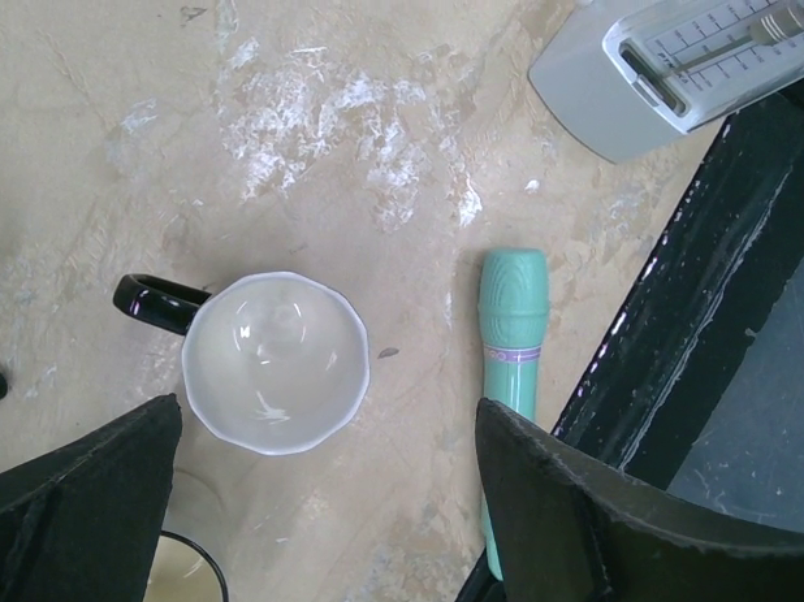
Tell me how far into the scene the mug at (262,312) sits, measured from the camera.
~10.1 in.
How much does the wrist need to advance for the fingertips to be even with the handle at (159,302)?
~3.4 in.
Hey, is the teal toy microphone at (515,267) within 6 in of your fingertips right now? Answer yes or no.
No.
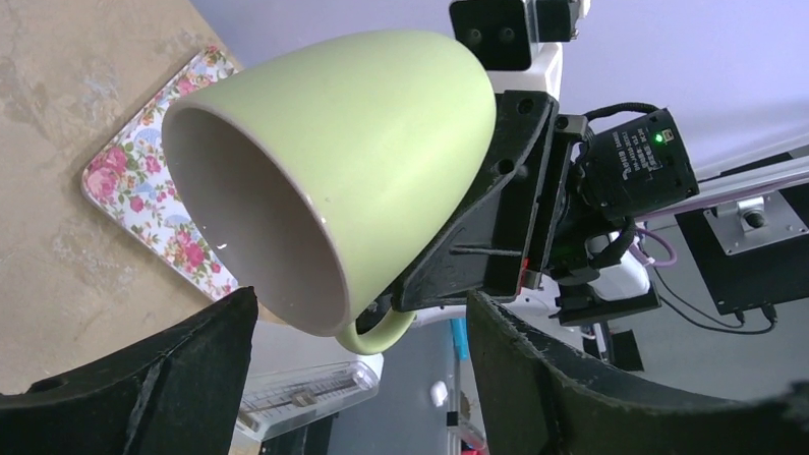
Tell me how far into the scene the handle sits, measured from the camera.
~6.7 in.
How much does the wrist need to advance for the fingertips to be even with the floral tray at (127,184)?
~9.1 in.
Hey, is the mug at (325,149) within 5 in of your fingertips right now? Answer yes or no.
Yes.
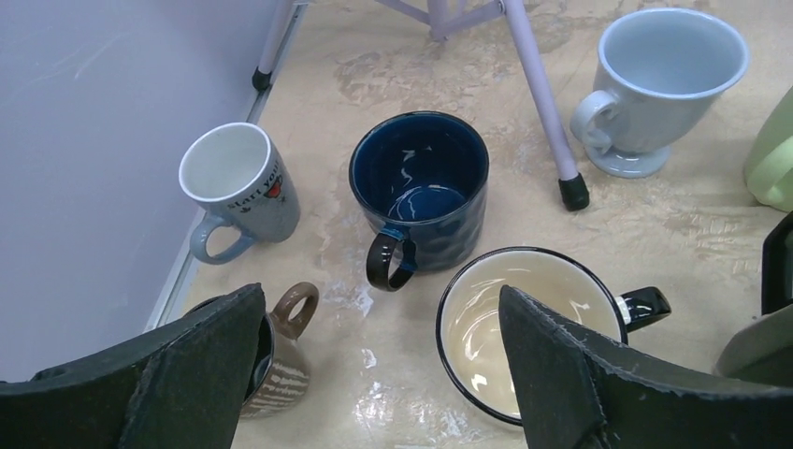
Tell me how far into the scene the handle at (304,290) sits, measured from the camera.
~9.3 in.
How much does the wrist need to advance for the fingertips to be even with the mug at (213,178)?
~5.7 in.
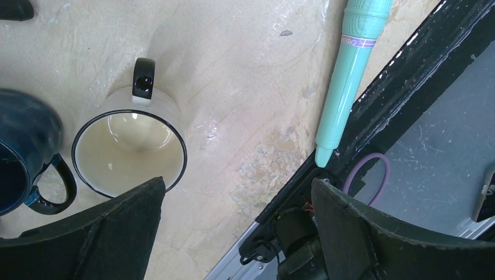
Tell me how far into the scene the blue mug sits, measured from the camera.
~8.1 in.
How much does the wrist need to advance for the fingertips to be even with the teal toy microphone?
~7.2 in.
